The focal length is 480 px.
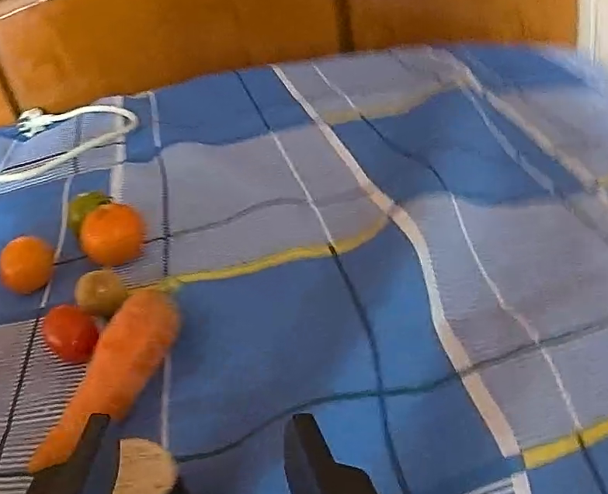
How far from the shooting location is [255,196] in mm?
314

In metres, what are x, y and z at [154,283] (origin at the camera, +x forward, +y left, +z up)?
(0.256, 0.083, -0.020)

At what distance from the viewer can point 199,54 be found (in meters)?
0.50

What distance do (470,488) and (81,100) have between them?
1.727 feet

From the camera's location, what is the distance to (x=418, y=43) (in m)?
0.55

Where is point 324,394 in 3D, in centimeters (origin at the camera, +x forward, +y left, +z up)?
(18.2, -0.9, -5.7)

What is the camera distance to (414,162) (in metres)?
0.30

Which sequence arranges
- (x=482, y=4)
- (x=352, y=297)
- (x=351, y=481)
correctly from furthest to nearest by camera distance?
1. (x=482, y=4)
2. (x=352, y=297)
3. (x=351, y=481)

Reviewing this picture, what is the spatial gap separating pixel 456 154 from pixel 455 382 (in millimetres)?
168

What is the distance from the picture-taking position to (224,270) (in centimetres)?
25.9

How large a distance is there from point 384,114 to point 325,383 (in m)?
0.27

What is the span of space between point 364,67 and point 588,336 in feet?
1.22

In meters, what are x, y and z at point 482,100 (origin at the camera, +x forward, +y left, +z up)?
(0.394, -0.164, 0.131)

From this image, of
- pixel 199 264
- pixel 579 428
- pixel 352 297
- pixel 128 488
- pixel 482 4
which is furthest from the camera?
pixel 482 4

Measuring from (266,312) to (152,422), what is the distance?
77 mm

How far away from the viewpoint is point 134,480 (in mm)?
135

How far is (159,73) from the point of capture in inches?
19.54

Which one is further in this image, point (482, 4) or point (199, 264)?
point (482, 4)

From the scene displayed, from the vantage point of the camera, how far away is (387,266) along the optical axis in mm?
231

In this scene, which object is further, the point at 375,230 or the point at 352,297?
the point at 375,230

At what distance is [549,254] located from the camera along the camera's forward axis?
0.803 feet

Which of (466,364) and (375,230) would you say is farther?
(375,230)

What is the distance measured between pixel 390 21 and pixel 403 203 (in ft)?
1.21
